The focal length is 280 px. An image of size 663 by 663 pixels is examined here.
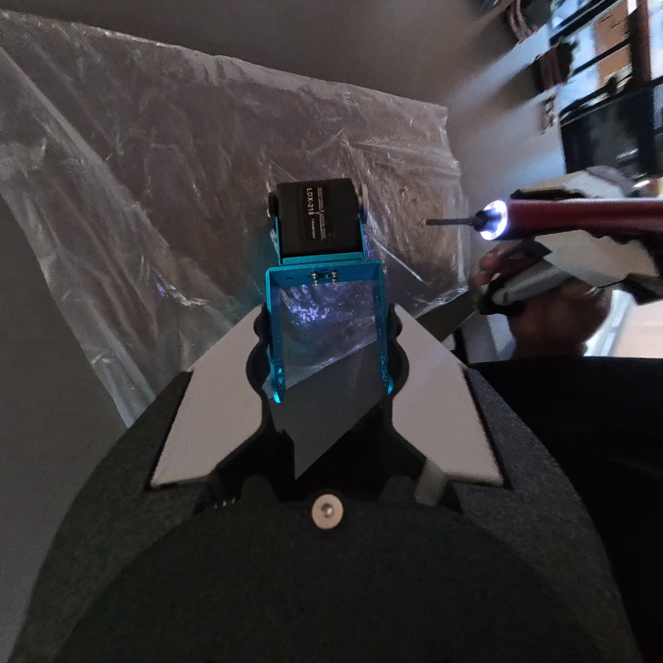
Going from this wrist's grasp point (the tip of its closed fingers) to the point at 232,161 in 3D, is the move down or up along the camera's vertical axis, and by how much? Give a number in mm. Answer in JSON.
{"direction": "up", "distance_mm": 75}

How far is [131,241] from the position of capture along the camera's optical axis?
12.0 cm

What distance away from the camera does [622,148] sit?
4.994ft

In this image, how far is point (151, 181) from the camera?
0.407 ft

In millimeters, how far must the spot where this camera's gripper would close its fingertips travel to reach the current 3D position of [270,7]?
174

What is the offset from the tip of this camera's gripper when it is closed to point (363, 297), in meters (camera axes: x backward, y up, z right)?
(-0.049, 0.010, 0.023)

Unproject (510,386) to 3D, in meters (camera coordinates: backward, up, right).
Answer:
(-0.279, -0.055, 0.180)

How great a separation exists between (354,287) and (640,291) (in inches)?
6.72

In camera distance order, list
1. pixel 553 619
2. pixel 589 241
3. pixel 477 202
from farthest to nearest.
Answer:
pixel 477 202
pixel 589 241
pixel 553 619

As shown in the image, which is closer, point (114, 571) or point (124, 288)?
point (114, 571)

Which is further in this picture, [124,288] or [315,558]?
[124,288]

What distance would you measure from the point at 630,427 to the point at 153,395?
316 millimetres

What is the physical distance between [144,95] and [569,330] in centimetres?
33.0

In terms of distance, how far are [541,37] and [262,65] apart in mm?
520

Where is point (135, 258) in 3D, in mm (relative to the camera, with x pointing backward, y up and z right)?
(-121, 32, -85)

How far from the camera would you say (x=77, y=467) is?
110 millimetres

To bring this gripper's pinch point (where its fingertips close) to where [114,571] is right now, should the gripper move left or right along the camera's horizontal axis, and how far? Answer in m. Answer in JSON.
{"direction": "left", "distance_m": 0.037}

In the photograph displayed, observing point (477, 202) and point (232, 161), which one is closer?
point (232, 161)

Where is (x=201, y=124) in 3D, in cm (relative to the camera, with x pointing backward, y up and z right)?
(-13.6, 10.1, -6.4)

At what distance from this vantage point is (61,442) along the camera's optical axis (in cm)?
10.7

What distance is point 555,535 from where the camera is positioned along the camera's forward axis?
0.171ft

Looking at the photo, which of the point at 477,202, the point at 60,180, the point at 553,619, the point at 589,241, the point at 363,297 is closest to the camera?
the point at 553,619

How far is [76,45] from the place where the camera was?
0.359ft

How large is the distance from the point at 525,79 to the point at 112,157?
519 mm

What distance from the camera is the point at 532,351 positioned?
0.291 metres

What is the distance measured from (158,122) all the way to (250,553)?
167 millimetres

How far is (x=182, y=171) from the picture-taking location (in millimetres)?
131
